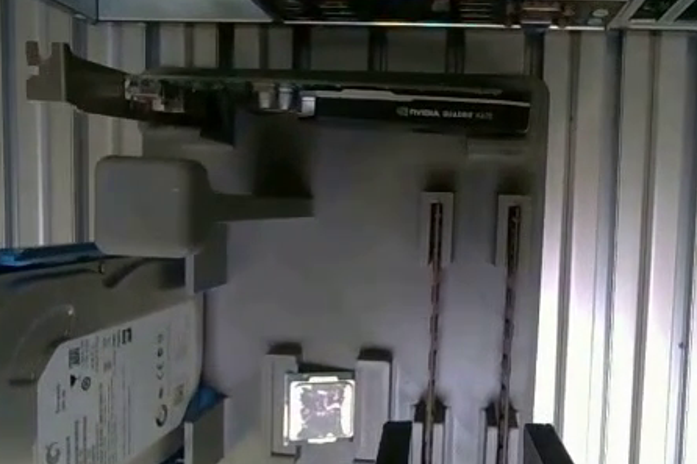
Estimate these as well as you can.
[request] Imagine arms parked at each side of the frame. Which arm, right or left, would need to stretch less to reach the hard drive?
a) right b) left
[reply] b)
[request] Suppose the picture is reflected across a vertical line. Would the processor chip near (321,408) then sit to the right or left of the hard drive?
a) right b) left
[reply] b)
